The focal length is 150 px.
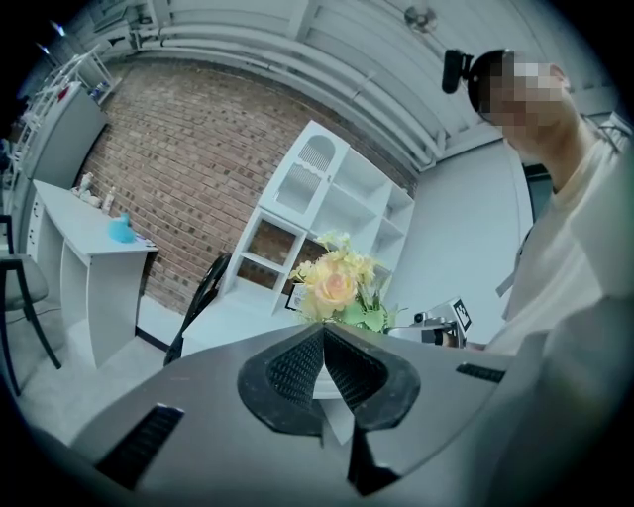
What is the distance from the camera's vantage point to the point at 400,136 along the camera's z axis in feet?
3.514

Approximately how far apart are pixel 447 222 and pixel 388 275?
0.744 m

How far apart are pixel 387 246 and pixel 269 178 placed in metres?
1.030

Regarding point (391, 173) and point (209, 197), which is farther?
point (391, 173)

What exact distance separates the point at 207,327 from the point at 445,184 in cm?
203.5

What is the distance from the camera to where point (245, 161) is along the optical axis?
91.6 cm

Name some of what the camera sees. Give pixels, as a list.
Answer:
- flowers (337, 281)

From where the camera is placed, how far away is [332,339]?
3.76 inches

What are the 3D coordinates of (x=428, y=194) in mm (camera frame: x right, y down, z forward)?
(1151, -605, 1335)

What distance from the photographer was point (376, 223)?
936mm

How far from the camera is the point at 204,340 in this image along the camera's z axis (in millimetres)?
343

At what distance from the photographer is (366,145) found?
1.267 m

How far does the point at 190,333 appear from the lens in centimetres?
33.1

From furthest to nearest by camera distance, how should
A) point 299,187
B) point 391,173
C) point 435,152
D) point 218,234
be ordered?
point 391,173
point 435,152
point 218,234
point 299,187

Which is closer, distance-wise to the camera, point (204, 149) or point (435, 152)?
point (204, 149)

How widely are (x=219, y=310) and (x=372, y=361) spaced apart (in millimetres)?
685

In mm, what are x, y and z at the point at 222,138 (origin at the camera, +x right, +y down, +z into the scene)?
(-725, -844, 838)

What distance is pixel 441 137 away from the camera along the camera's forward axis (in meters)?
1.067
